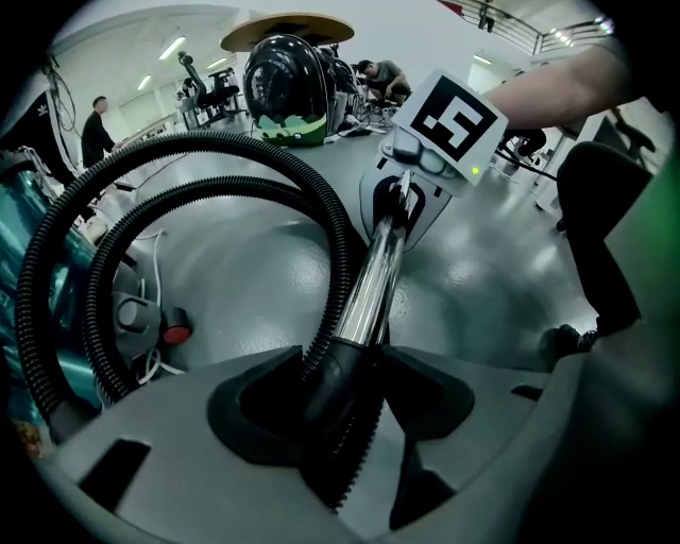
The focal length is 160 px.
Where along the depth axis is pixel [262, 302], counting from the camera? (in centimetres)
22.3 centimetres
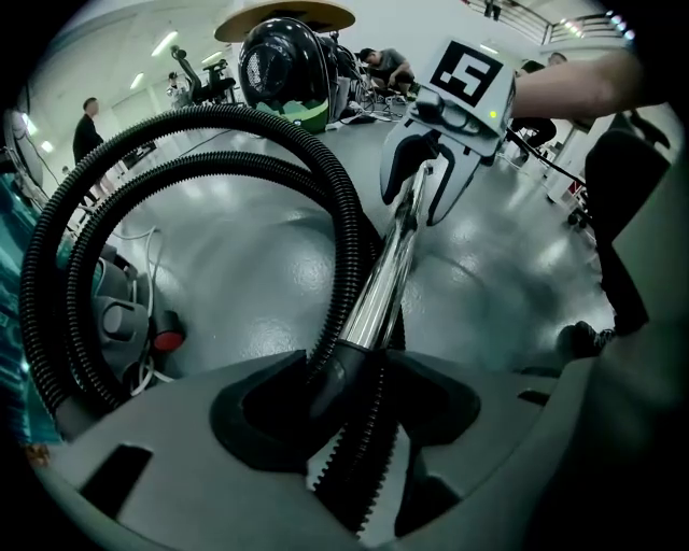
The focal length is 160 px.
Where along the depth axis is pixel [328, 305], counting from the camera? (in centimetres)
20.0 centimetres
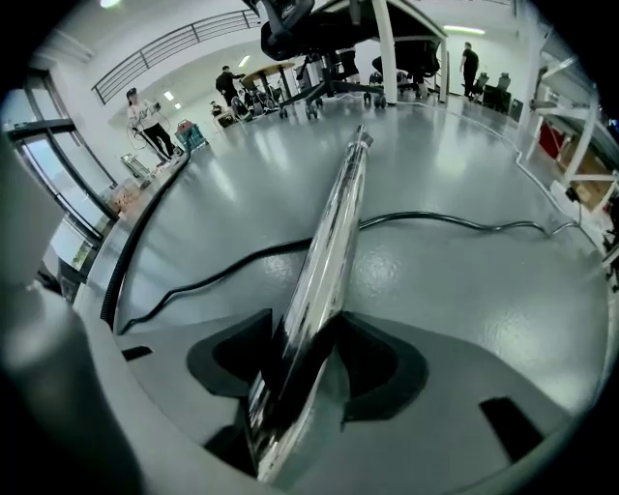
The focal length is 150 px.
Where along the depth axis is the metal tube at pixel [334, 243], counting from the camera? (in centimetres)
10.6 centimetres
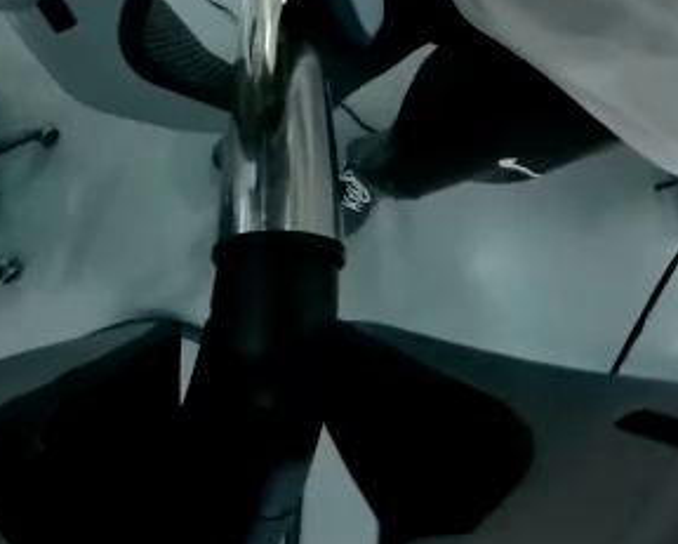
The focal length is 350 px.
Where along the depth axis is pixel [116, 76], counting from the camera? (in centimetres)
8.4 centimetres
